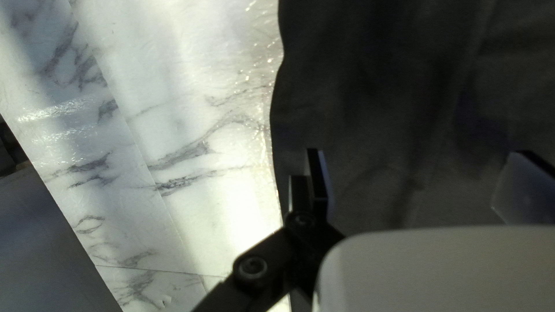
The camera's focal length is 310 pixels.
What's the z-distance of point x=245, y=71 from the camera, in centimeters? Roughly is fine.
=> roughly 19 cm
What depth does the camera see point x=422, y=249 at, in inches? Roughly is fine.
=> roughly 3 in
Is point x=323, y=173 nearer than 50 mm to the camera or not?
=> no
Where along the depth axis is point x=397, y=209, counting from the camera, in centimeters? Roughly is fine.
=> roughly 20 cm
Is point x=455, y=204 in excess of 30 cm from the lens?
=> no
